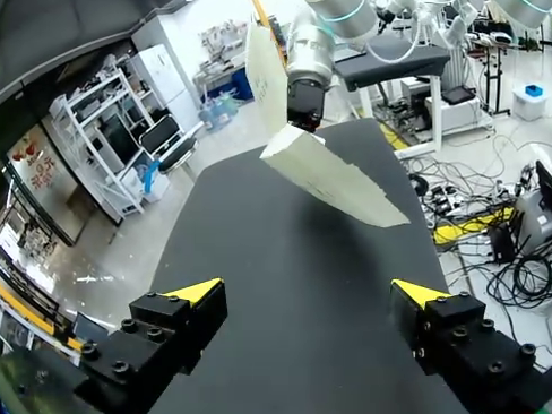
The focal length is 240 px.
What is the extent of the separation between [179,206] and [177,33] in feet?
12.578

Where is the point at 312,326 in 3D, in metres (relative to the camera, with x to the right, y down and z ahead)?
(0.054, 0.193, 0.348)

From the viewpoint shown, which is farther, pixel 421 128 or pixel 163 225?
pixel 163 225

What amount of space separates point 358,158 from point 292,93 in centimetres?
26.6

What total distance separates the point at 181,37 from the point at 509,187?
5628 millimetres

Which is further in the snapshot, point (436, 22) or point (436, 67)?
point (436, 22)

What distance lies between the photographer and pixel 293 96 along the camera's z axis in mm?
411

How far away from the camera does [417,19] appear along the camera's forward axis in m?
0.864

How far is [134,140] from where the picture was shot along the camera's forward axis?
2869 mm

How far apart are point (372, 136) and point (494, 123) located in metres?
1.844

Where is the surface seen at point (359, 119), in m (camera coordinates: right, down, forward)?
(0.270, -0.291, 0.718)

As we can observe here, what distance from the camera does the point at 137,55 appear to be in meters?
2.881

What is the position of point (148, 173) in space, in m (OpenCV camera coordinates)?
(-0.960, -0.236, 1.600)

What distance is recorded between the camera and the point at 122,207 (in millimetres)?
2901

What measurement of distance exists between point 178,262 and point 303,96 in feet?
1.675

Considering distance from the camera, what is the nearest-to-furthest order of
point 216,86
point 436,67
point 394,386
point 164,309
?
point 164,309
point 394,386
point 436,67
point 216,86

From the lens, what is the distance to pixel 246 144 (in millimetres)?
2841

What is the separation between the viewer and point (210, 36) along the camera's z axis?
3.820 metres

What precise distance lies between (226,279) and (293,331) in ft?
0.641

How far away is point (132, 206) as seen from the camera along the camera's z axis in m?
2.877

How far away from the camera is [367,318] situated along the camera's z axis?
0.318 metres

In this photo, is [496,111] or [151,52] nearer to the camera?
[496,111]

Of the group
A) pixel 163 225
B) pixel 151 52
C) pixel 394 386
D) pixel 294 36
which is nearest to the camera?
pixel 394 386
